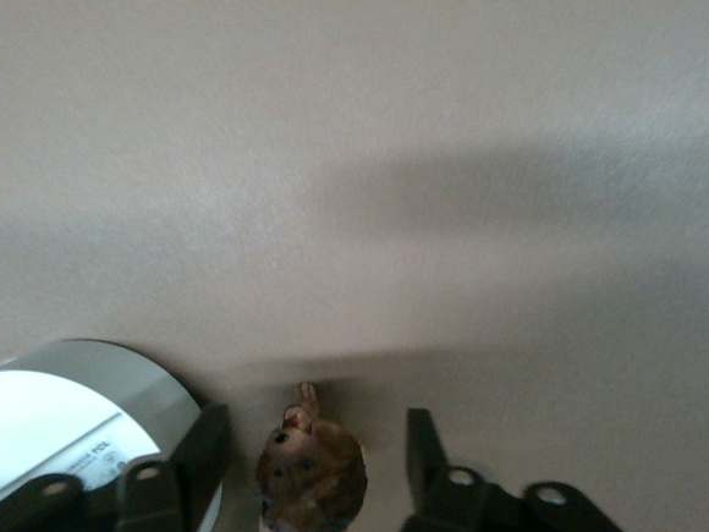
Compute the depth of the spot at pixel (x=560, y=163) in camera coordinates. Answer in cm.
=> 17.9
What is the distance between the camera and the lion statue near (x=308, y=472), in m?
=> 0.132
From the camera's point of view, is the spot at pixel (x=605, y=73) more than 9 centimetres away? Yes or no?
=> Yes.
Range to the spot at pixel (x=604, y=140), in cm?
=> 17.7
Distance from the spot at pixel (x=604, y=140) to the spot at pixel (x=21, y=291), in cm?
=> 24.4
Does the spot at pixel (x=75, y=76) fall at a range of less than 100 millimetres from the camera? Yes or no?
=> No.
